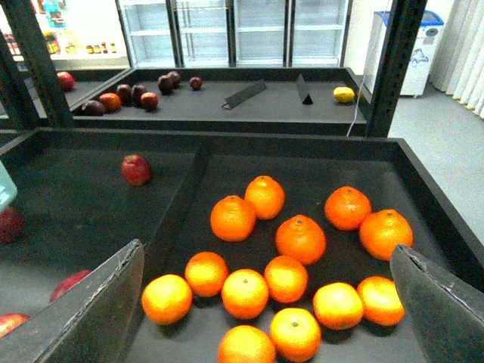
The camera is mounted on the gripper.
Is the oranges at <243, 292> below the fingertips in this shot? Yes.
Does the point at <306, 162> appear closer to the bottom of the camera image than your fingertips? No.
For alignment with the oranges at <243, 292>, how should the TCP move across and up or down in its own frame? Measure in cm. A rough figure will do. It's 1 centimetre left and 32 centimetres down in the gripper's frame.
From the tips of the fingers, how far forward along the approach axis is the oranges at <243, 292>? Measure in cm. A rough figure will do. 25 centimetres more.
